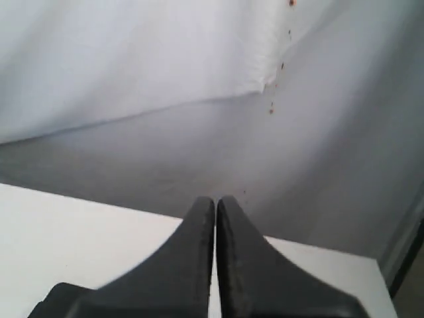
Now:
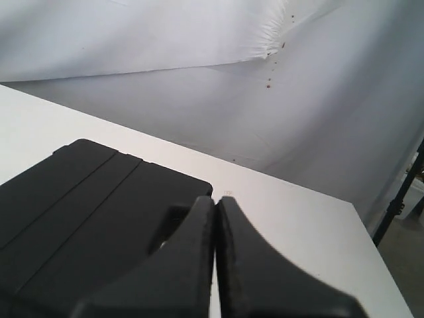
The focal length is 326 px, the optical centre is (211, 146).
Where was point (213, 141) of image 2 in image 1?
[219, 175]
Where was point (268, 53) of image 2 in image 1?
[265, 84]
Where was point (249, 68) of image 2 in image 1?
[246, 98]
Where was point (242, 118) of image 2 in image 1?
[247, 149]
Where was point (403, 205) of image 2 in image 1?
out of view
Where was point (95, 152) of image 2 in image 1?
[72, 307]
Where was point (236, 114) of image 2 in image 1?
[240, 146]
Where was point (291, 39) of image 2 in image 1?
[291, 62]
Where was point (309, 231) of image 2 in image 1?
out of view
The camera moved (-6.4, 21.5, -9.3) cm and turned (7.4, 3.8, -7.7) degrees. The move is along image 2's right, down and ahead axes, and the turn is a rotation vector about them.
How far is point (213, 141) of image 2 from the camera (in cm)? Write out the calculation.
Same point in image 1: (219, 175)
Lens distortion: small
With the camera's turn undone = (219, 175) rotated by (-7.4, -3.8, 7.7) degrees = (190, 217)
Shift in y = 217 − 141 = 76 px
Pixels from centre = 217 − 146 = 71 px
Depth = (focal length × move down − pixels from centre × move ahead) / shift = (326 × 21.5 − 71 × (-9.3)) / 76 = (7009 − (-660.3)) / 76 = 7669.3 / 76 = 100.9 cm
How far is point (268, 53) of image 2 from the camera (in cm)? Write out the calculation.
Same point in image 1: (265, 84)
Lens distortion: small
With the camera's turn undone = (265, 84) rotated by (-7.4, -3.8, 7.7) degrees = (247, 133)
Shift in y = 133 − 53 = 80 px
Pixels from centre = 133 − 146 = -13 px
Depth = (focal length × move down − pixels from centre × move ahead) / shift = (326 × 21.5 − (-13) × (-9.3)) / 80 = (7009 − 120.9) / 80 = 6888.1 / 80 = 86.1 cm
